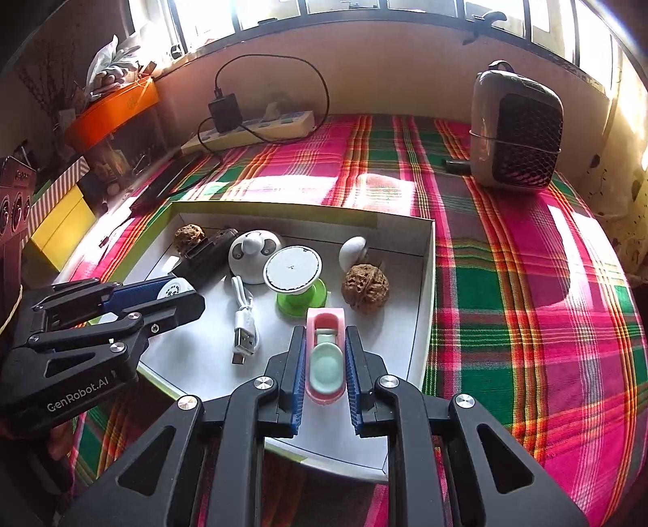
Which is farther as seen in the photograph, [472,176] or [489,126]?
[472,176]

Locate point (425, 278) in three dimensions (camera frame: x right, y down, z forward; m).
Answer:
(0.063, 0.004, 0.141)

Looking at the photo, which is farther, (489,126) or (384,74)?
(384,74)

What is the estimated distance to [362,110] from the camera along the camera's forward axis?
402mm

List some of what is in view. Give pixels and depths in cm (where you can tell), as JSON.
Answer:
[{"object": "green-footed stand", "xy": [295, 271], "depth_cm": 13.9}, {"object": "small heater", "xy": [518, 129]}, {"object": "coiled white cable", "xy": [242, 320]}, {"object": "plaid cloth", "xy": [506, 259], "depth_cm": 16.1}, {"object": "pink toy tub", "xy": [326, 357], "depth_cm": 10.7}]

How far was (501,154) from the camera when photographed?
17.5 cm

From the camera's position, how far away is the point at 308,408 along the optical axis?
0.121 m

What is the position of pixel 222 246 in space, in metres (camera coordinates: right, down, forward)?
(-0.078, -0.020, 0.183)

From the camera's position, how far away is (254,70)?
0.360m

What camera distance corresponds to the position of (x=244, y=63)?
348 millimetres

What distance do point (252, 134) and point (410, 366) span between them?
15.66 inches

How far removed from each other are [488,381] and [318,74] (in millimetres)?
495

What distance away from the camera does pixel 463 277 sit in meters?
0.159

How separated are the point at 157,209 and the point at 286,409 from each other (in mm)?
335

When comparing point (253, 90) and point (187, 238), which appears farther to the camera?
point (253, 90)

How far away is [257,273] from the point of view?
17.2 cm

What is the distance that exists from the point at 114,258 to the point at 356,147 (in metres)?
0.356

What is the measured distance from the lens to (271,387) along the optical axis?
75mm
